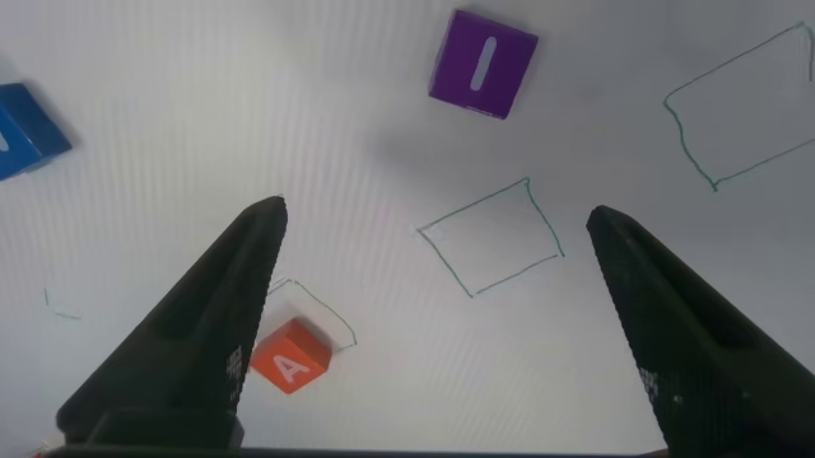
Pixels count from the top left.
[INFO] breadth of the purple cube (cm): 3
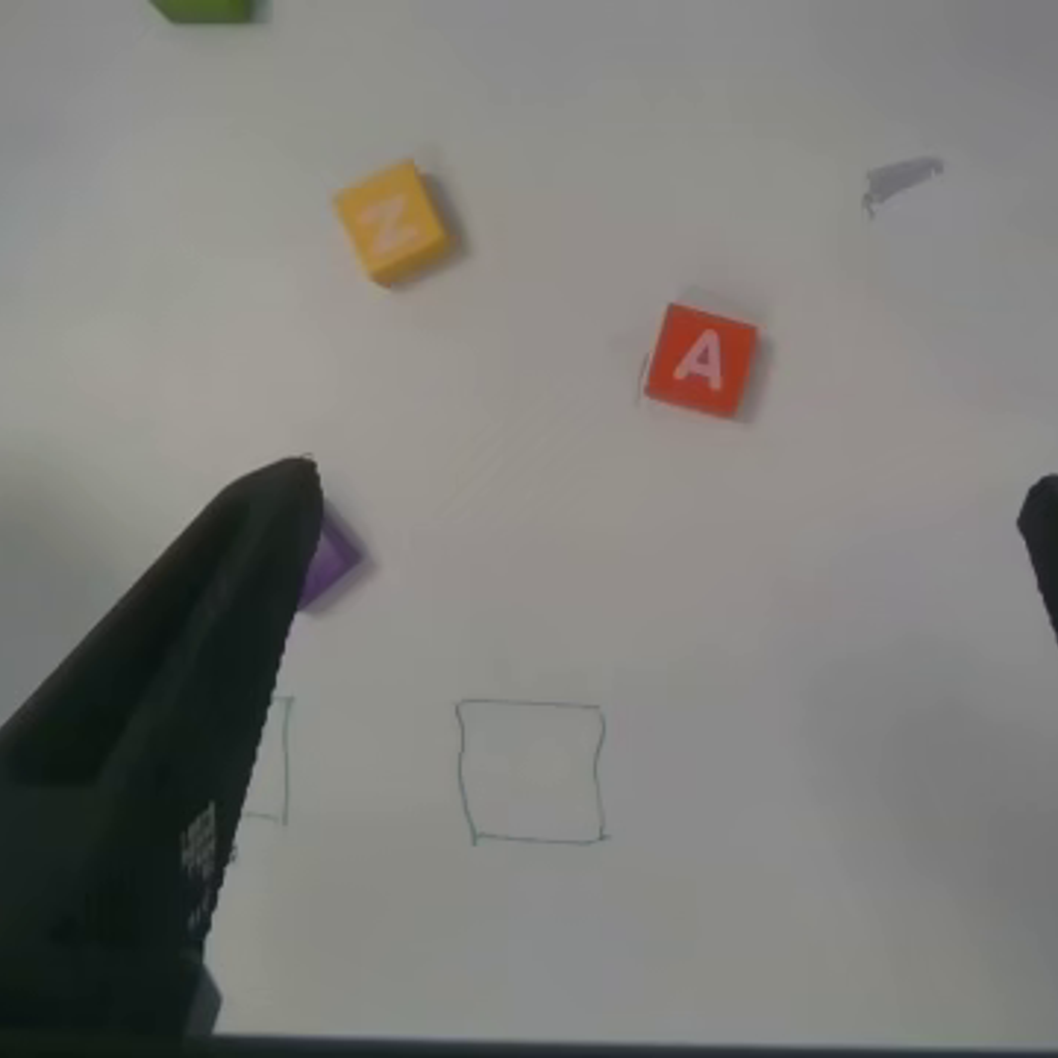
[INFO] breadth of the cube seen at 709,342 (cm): 3
